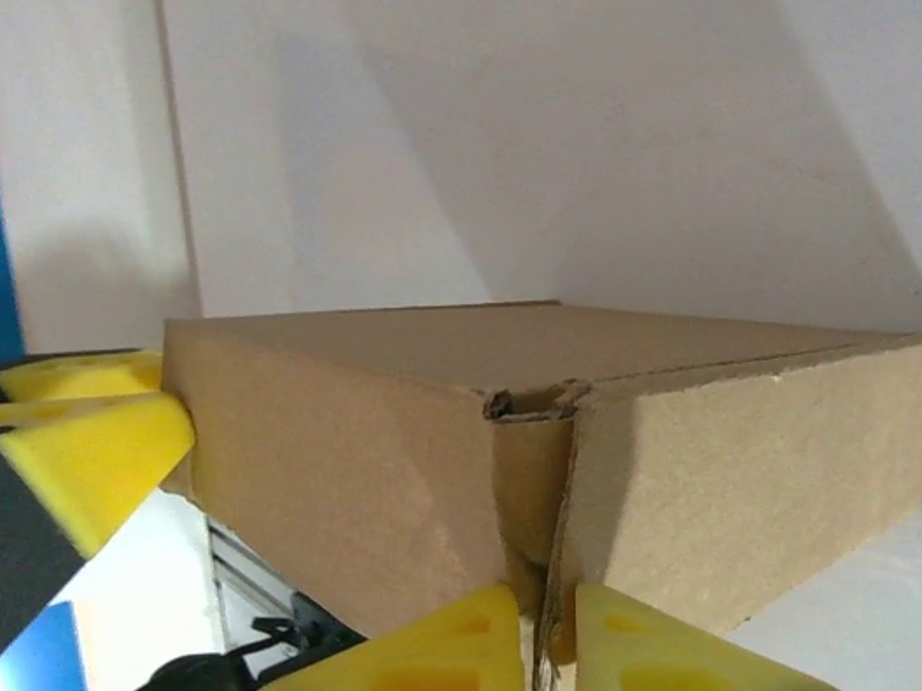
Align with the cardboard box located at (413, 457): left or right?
I'm going with left.
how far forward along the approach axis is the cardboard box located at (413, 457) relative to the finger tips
0.017 metres along the approach axis.
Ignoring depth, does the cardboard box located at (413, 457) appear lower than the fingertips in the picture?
No.
